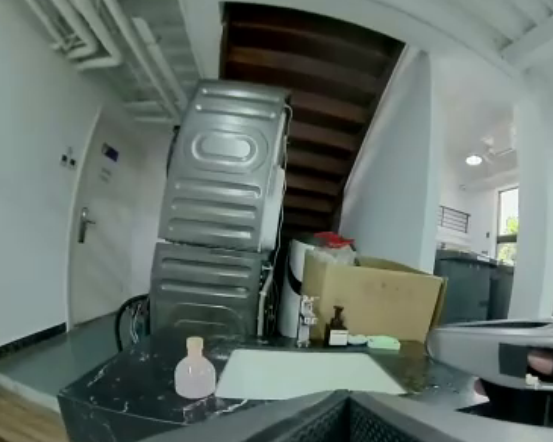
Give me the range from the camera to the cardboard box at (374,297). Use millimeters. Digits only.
748
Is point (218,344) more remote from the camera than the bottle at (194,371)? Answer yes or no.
yes
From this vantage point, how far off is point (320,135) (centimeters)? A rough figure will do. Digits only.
207
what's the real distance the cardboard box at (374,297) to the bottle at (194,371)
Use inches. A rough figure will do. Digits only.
25
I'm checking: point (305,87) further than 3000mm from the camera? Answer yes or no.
no
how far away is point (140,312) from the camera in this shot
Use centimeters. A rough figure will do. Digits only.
158
